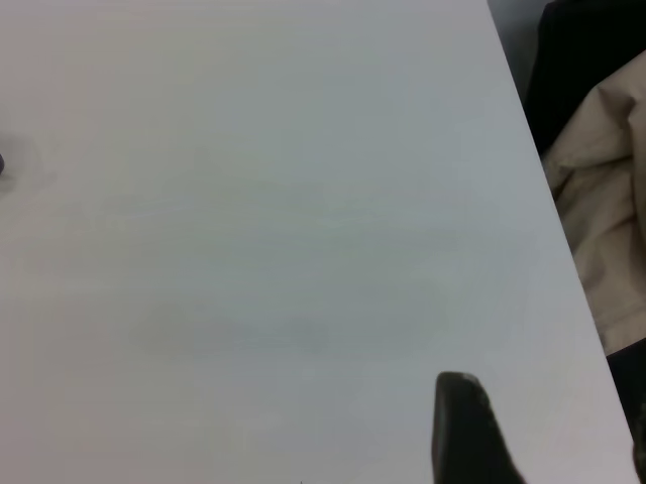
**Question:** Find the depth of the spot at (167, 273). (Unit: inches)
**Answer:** 17.6 inches.

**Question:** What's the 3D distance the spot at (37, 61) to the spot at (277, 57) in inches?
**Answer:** 8.1 inches.

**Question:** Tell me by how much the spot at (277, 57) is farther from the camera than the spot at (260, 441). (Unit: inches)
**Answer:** 6.4 inches.

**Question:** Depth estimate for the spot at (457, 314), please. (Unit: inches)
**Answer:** 17.6 inches.

